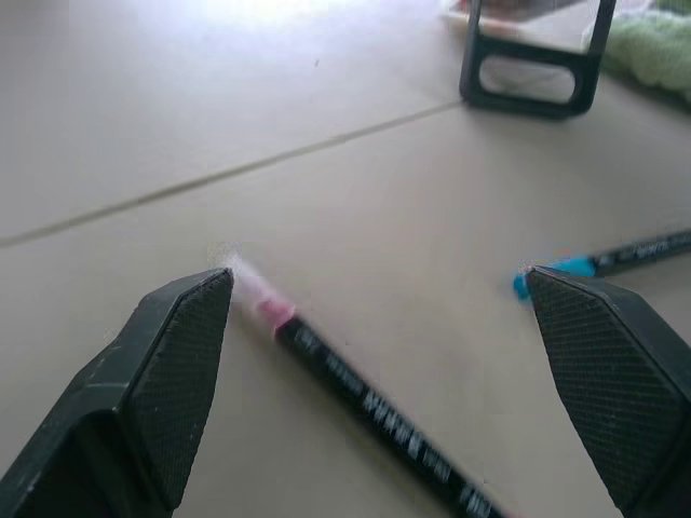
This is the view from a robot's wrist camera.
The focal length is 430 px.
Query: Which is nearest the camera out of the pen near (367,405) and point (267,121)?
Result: The pen near (367,405) is closer.
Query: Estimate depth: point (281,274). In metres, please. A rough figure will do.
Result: 0.15 metres or so.
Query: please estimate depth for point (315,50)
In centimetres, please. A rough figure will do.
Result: Its depth is about 27 centimetres.
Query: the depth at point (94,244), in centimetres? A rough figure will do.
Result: Looks like 15 centimetres.
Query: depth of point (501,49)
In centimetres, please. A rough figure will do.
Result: Roughly 24 centimetres.
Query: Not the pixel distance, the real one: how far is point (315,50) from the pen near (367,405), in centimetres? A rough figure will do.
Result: Estimated: 22 centimetres.
